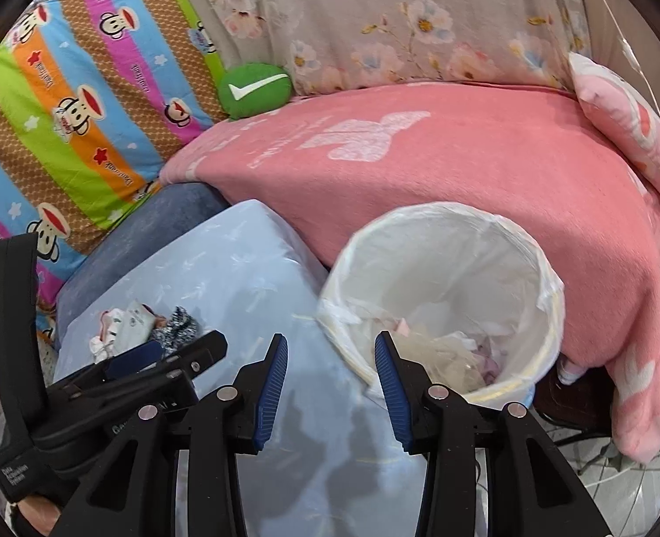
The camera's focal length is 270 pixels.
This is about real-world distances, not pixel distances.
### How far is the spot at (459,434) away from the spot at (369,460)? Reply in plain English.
The spot at (459,434) and the spot at (369,460) are 0.150 meters apart.

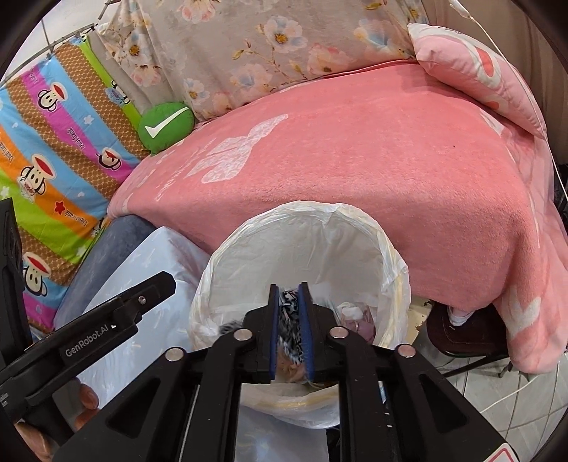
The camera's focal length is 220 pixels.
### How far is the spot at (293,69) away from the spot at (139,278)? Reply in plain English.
The spot at (293,69) and the spot at (139,278) are 0.894 meters apart.

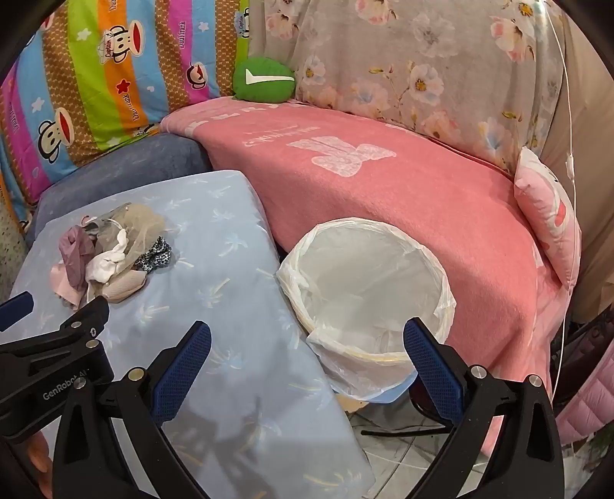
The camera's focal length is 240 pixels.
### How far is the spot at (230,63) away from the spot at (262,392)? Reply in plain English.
The spot at (230,63) and the spot at (262,392) are 1.436 meters apart.

